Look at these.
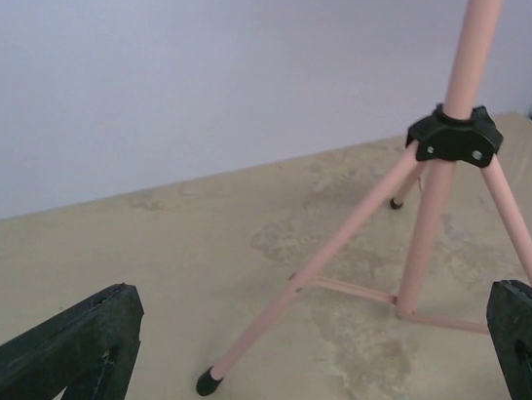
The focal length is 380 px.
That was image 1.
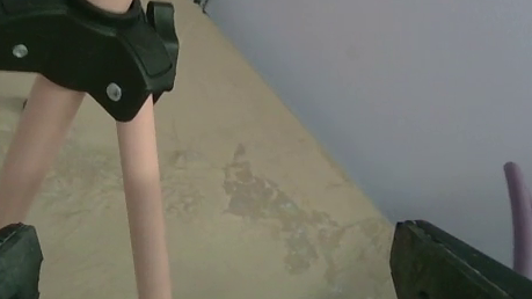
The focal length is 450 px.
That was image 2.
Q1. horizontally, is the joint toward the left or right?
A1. left

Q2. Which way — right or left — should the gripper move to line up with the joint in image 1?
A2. right

